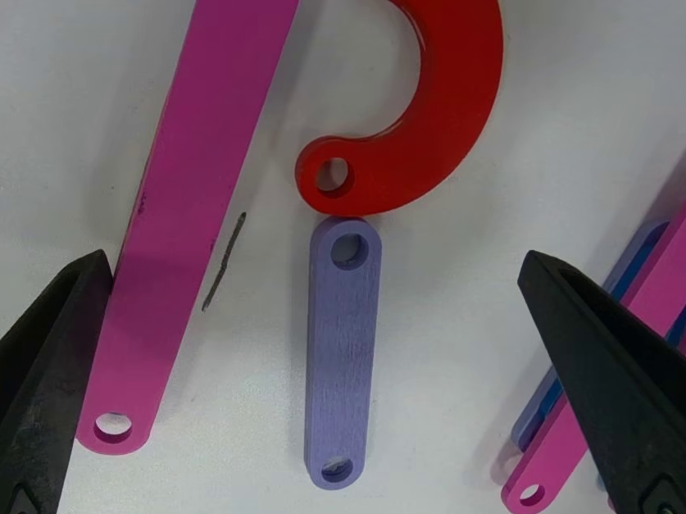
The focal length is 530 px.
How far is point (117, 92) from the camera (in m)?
0.119
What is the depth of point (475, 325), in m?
0.162
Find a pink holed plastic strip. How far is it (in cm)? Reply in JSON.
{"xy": [238, 27], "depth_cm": 10.9}
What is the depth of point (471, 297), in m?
0.158
